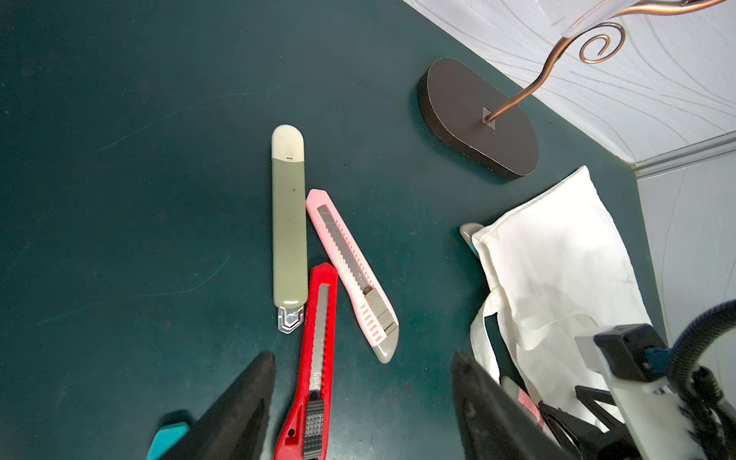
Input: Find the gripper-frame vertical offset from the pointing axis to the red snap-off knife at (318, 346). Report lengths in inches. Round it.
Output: 3 in down
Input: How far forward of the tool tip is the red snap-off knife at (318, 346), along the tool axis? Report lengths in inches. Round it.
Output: About 3 in
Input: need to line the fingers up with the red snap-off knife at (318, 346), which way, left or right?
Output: Left
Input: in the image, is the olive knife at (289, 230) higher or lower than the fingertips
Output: Higher
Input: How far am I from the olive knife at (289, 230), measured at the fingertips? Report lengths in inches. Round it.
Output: About 6 in
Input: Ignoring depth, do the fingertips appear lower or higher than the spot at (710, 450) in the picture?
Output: Higher
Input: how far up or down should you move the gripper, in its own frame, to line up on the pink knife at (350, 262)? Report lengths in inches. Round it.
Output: 2 in down
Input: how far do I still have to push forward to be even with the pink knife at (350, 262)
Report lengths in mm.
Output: About 132 mm
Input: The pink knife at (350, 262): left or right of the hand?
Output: Left
